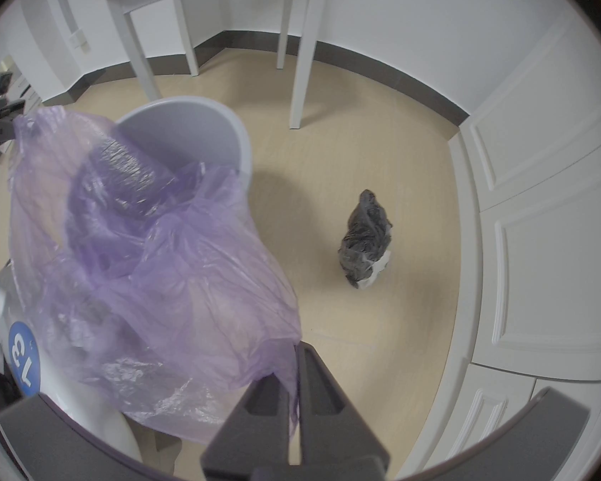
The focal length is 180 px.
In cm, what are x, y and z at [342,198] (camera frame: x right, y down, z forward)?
(10.1, -10.1, 43.6)

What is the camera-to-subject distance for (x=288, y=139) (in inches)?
18.21

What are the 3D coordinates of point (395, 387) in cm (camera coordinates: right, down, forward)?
(23.3, 34.5, 33.5)

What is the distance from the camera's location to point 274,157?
439mm

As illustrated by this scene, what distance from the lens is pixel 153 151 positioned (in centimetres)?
21.1

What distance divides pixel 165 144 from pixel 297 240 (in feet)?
0.98

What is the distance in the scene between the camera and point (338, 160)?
46.7 centimetres

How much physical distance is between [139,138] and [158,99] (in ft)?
0.19

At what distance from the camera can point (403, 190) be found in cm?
47.9

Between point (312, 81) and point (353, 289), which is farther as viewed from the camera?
point (312, 81)

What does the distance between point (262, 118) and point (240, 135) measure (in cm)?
40.6

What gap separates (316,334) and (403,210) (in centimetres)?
38.3

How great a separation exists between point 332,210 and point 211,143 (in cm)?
29.1

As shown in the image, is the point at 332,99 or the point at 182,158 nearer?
the point at 182,158

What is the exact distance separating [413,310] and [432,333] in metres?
0.10

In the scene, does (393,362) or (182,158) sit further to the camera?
(393,362)

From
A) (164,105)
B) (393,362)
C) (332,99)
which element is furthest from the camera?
(332,99)

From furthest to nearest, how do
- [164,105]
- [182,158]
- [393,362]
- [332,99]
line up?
1. [332,99]
2. [393,362]
3. [182,158]
4. [164,105]

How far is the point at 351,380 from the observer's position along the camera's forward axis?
12.91 inches

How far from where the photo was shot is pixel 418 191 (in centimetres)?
49.0

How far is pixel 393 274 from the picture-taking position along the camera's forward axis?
407 mm

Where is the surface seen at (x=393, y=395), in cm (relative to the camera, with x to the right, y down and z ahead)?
(22.8, 36.6, 32.8)

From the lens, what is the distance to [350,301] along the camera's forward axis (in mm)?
374
